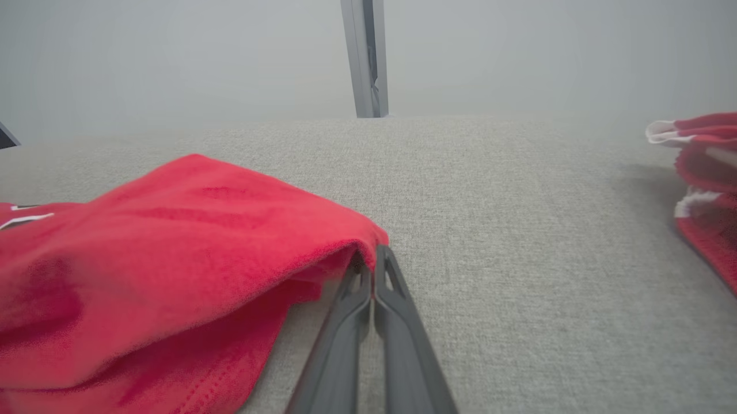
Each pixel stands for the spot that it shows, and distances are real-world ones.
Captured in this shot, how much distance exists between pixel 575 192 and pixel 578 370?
0.12 meters

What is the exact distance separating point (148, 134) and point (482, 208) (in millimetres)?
372

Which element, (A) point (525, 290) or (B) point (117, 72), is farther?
(B) point (117, 72)

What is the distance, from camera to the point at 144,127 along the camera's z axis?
673mm

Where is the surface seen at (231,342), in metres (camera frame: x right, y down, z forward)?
(-0.050, 0.042, 0.105)

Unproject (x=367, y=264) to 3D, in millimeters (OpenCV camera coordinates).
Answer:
(0, 11, 92)

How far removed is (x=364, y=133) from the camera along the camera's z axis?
0.27 m

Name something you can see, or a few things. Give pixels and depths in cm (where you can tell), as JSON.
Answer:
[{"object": "grey post", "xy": [366, 58], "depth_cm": 52.7}, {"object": "red cloth", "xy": [172, 259]}]

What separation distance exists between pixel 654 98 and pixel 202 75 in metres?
0.87

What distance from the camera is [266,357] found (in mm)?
108

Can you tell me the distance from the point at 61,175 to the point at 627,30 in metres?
0.78

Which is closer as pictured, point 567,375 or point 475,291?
point 567,375

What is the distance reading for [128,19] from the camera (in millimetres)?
516

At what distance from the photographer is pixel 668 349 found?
10.1 centimetres

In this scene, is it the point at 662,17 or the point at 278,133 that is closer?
the point at 278,133

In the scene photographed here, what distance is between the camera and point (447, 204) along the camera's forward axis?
170 millimetres

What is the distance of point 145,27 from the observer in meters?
0.52

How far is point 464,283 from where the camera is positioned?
0.13 m
